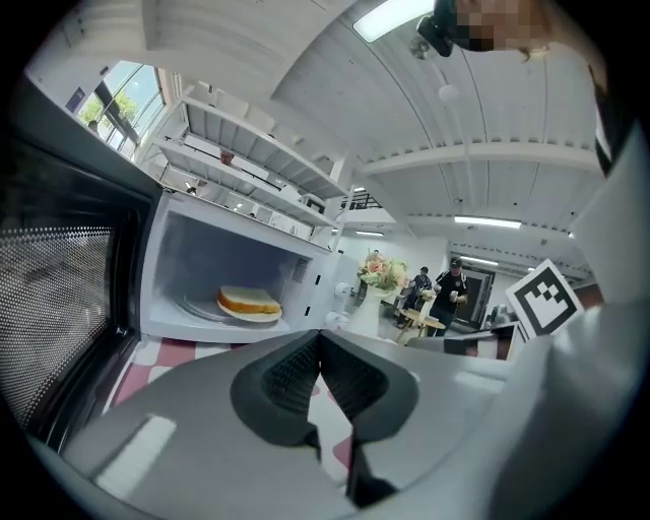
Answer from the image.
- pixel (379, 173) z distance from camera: 253.2 cm
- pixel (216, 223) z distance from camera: 20.3 cm
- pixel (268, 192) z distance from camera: 124.5 cm
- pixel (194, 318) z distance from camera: 21.5 cm
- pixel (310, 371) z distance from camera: 8.9 cm
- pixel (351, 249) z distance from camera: 519.7 cm
